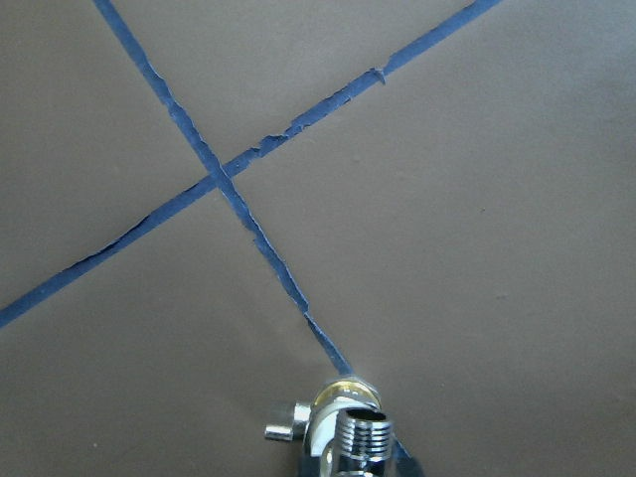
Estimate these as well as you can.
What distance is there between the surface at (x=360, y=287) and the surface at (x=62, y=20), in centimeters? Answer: 27.7 centimeters.
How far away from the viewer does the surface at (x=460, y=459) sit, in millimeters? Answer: 281 millimeters.
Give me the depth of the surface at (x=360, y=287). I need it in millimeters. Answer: 294 millimeters.
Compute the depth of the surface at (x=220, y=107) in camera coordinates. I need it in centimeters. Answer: 30.9 centimeters.
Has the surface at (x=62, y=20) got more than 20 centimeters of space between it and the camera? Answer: Yes.
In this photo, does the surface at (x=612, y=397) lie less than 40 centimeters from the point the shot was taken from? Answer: Yes.
